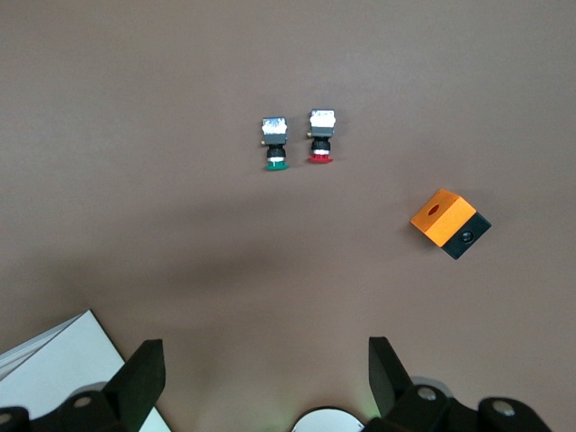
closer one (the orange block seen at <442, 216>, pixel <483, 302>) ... the orange block seen at <442, 216>
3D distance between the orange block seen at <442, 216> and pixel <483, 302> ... 22cm
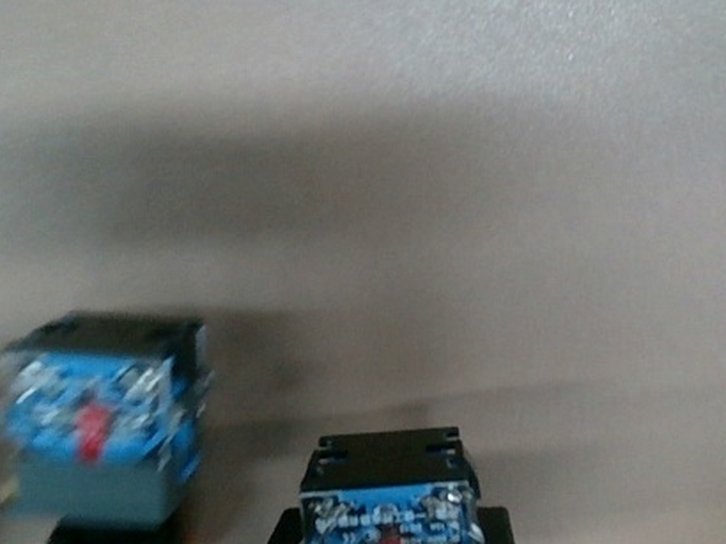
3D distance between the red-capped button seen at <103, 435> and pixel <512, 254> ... 10cm
